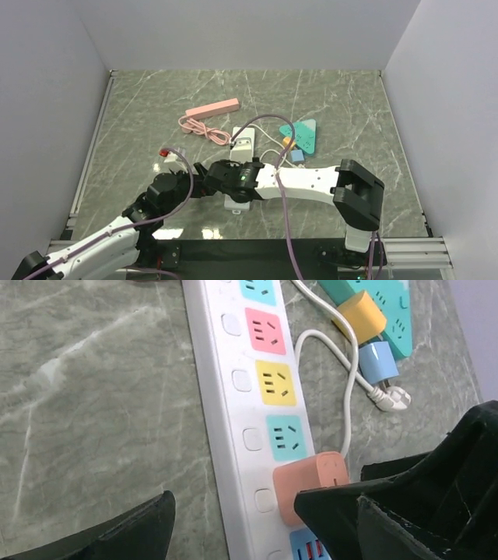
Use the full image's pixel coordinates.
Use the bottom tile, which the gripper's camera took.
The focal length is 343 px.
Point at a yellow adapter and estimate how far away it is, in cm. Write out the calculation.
Pixel: (361, 313)
Edges: (352, 297), (375, 336)
Span in pixels = √((375 − 352)² + (336 − 297)²) = 45 px
Physical span ≈ 4.8 cm
Distance from the camera = focal length × physical span / span in pixels = 343 × 4.8 / 45 = 36.6 cm
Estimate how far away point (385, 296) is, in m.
0.394
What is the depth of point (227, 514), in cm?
22.8
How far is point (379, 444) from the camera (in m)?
0.386
